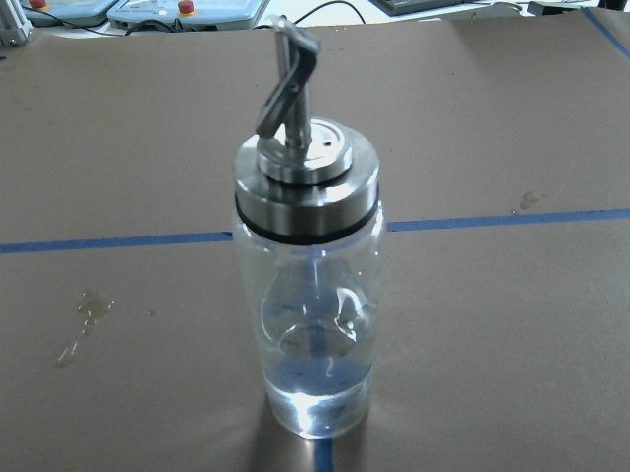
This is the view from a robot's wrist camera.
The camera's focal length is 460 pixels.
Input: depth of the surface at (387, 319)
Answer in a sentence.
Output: Looking through the camera, the surface at (387, 319) is about 308 millimetres away.
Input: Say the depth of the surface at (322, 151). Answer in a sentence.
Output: Looking through the camera, the surface at (322, 151) is about 151 millimetres away.
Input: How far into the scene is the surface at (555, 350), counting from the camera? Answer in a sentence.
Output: The camera is separated from the surface at (555, 350) by 288 millimetres.
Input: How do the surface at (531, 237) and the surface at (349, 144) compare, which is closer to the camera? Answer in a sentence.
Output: Comparing the surface at (531, 237) with the surface at (349, 144), the nearer to the camera is the surface at (349, 144).
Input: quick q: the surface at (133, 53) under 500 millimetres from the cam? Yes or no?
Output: no
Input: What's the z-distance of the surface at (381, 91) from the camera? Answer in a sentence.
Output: From where the picture was taken, the surface at (381, 91) is about 518 millimetres away.
